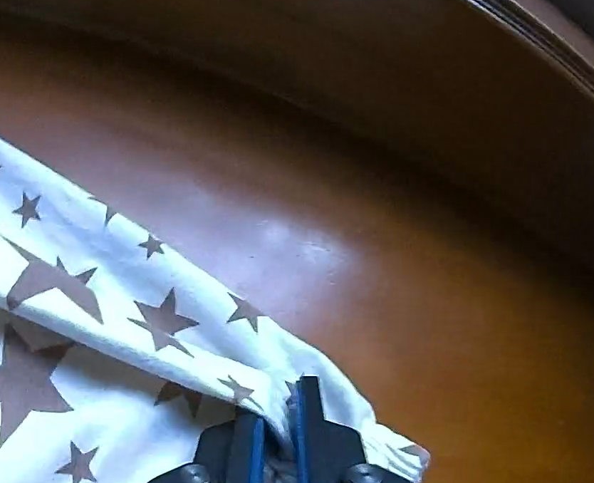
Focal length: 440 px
What's the distance to the spot at x=570, y=340 from the camera position?
The spot at x=570, y=340 sits about 21.2 cm away.
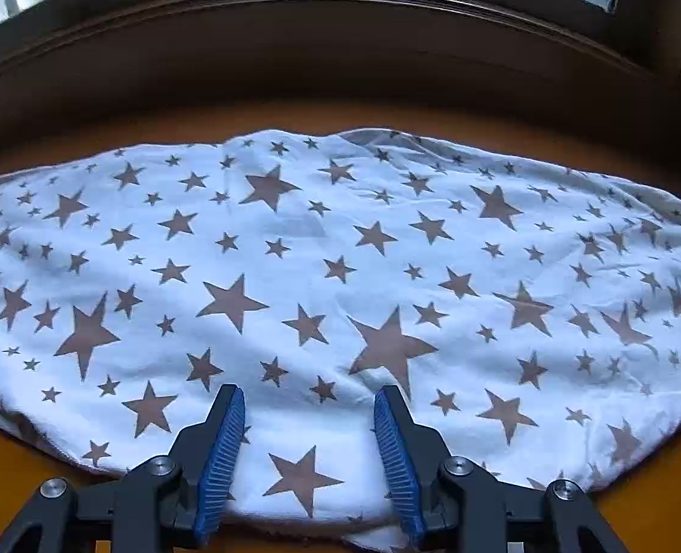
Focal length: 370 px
What's the distance to the spot at x=510, y=202 from the camera position?
The spot at x=510, y=202 sits about 20.1 cm away.
